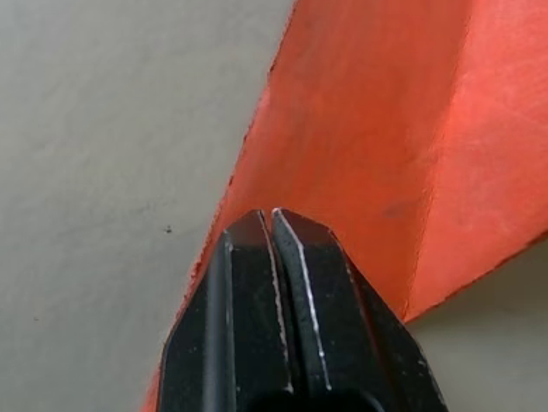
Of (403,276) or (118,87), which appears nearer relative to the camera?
(403,276)

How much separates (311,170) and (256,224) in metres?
0.03

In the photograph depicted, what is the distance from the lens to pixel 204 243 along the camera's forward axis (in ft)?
0.35

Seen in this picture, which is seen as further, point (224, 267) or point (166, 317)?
point (166, 317)

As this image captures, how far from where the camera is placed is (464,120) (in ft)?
0.36

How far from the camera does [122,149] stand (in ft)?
0.39

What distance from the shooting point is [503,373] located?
98 millimetres

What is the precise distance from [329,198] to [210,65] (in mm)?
43

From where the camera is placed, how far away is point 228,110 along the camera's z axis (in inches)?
4.71

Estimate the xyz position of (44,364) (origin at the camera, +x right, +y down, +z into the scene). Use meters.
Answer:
(-0.042, 0.029, 0.099)

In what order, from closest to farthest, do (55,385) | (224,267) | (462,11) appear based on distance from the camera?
(224,267), (55,385), (462,11)

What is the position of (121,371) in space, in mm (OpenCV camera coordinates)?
(-28, 30, 98)

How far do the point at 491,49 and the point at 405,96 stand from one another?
0.062ft

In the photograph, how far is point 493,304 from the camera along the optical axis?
100 millimetres

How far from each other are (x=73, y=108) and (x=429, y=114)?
0.253 ft

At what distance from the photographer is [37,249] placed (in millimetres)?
109

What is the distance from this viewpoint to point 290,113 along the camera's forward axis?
116 mm

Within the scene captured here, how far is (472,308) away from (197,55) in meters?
0.08

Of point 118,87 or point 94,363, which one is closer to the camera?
point 94,363

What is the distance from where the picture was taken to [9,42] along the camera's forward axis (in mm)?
131

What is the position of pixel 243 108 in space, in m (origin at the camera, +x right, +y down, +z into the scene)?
(-0.007, -0.021, 0.119)

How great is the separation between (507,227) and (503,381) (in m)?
0.03

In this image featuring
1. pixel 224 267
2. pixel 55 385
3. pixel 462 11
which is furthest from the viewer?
pixel 462 11
